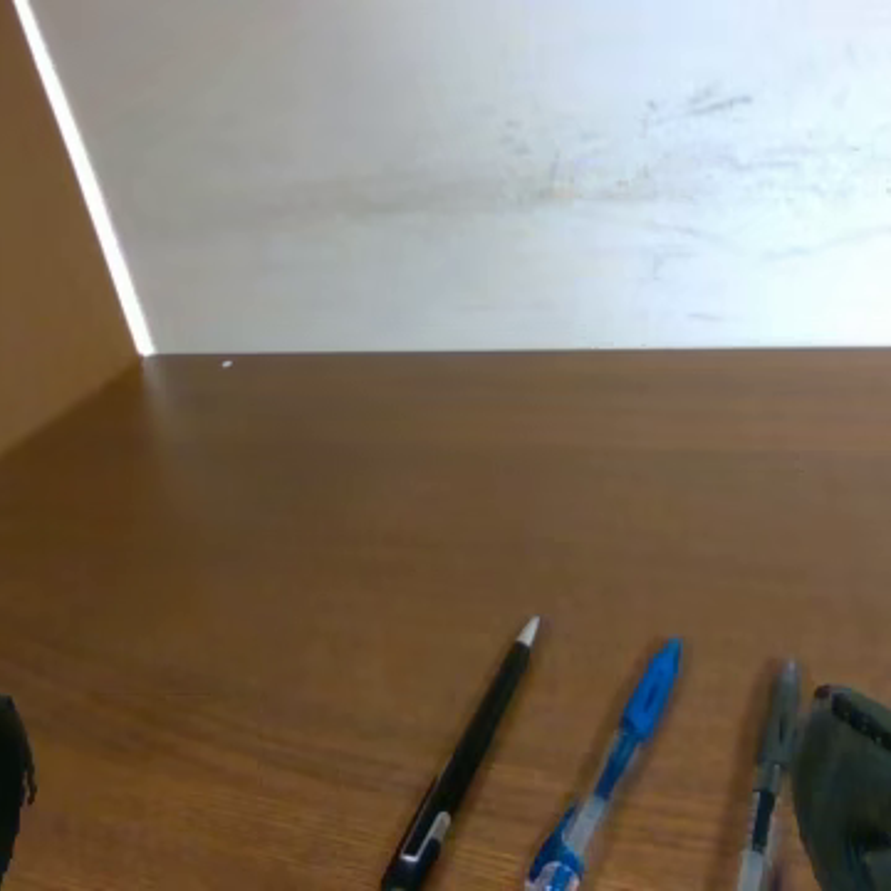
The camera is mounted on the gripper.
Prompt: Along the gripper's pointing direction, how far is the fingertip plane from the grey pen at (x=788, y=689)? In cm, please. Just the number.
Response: 16.0

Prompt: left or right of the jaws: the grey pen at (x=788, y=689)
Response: right

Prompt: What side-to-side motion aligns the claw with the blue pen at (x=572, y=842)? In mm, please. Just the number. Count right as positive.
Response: +51

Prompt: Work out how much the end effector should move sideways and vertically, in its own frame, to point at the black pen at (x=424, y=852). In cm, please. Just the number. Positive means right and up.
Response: [+0.3, -16.7]

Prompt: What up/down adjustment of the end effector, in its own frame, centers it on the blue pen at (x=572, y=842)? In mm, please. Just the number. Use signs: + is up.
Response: -160

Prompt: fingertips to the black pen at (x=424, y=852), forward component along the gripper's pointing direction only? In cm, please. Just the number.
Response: 11.0

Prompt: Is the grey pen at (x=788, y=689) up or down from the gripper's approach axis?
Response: down

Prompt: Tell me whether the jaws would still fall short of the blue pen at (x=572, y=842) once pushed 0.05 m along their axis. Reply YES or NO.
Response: YES

